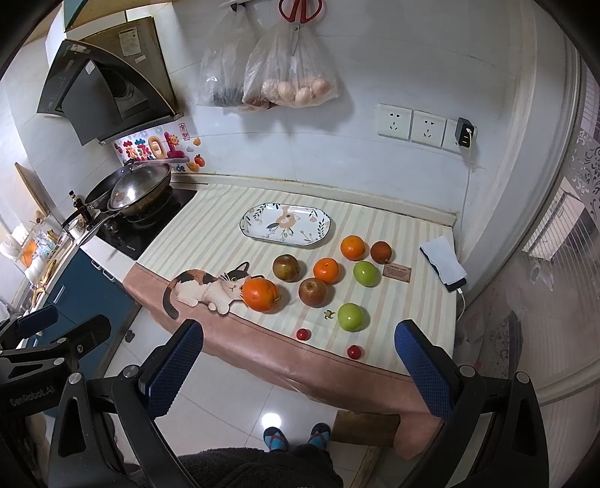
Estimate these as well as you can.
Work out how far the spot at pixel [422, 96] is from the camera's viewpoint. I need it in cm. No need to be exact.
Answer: 39
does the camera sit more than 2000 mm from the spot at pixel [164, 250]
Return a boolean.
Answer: False
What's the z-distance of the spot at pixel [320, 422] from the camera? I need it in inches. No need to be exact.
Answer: 36
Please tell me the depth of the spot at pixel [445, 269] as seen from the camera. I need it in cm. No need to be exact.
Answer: 50
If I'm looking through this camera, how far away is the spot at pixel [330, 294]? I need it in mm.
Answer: 523
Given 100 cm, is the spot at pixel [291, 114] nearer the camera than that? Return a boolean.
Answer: True
